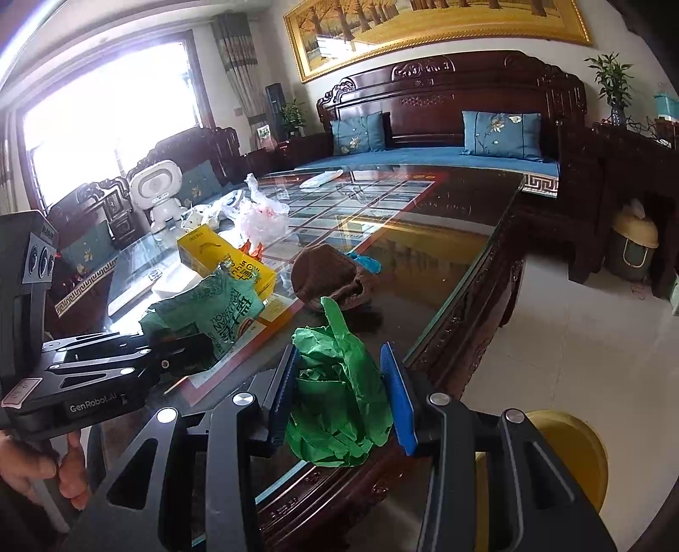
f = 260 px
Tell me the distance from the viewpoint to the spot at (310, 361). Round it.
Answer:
about 12 cm
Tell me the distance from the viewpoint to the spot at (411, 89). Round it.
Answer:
about 137 cm
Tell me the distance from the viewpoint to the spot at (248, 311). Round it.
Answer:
about 17 cm
